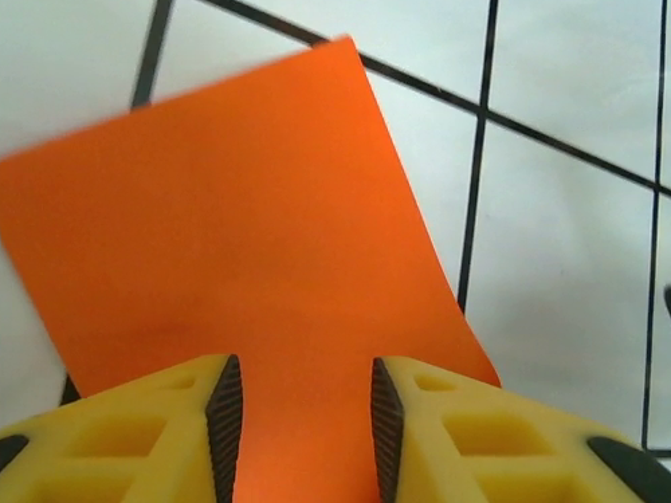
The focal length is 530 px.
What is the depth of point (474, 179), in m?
0.160
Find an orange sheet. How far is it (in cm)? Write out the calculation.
Pixel: (238, 216)
Opposite edges: (74, 380), (424, 229)
Span in the image = √((424 - 74)² + (380 - 229)²) = 381 px
Actual span ≈ 9.4 cm
Distance from the camera = focal length · actual span / span in the image = 530 · 9.4 / 381 = 13.1 cm
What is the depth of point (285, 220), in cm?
12.7
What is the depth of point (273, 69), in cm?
12.9
